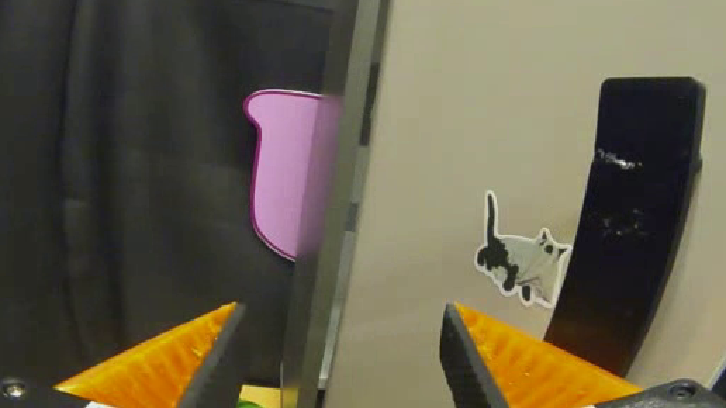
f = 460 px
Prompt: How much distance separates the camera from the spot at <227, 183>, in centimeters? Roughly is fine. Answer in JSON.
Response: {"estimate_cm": 68}

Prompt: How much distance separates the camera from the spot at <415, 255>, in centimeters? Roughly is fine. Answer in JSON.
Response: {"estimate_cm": 26}

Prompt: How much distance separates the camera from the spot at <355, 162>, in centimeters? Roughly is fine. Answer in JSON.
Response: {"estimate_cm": 30}

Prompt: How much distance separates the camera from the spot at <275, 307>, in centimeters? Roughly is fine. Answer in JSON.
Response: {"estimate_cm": 76}

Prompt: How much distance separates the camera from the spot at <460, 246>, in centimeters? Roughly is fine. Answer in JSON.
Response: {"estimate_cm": 22}

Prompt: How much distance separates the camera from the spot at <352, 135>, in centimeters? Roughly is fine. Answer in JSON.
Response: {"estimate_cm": 30}

